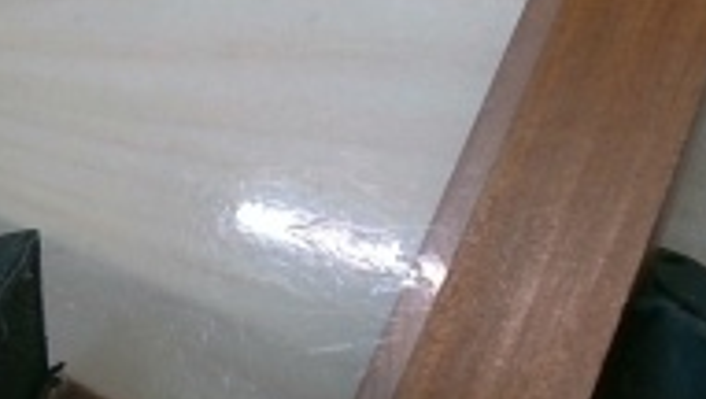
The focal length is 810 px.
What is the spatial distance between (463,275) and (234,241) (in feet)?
0.222

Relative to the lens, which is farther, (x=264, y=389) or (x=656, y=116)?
(x=264, y=389)

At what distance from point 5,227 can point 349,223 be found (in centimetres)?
8.2

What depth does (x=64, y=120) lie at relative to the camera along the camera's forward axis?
0.560 ft

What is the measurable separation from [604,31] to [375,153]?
0.053 meters

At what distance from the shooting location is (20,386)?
8.0 centimetres

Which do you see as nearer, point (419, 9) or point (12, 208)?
point (419, 9)

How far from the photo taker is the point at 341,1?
0.151 m

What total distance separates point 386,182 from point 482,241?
2.01 inches

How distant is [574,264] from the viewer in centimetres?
8.3

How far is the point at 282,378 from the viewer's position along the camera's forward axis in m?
0.135

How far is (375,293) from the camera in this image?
133mm

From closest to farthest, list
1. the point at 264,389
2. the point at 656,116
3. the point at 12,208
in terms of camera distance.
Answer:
the point at 656,116
the point at 264,389
the point at 12,208

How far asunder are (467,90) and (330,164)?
0.085ft

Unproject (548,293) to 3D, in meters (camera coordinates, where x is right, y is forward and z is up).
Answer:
(0.019, 0.083, -0.009)

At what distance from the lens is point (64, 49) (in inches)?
6.96

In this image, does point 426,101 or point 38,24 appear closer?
point 426,101

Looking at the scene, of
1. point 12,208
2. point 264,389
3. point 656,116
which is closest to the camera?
point 656,116

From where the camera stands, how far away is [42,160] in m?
0.170

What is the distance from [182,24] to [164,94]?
1.6 cm

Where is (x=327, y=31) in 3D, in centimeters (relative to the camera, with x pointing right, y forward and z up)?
(-0.5, 15.1, 3.1)

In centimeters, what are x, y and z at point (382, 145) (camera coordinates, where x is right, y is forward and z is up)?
(0.4, 14.0, 0.9)

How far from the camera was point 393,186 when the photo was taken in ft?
0.449
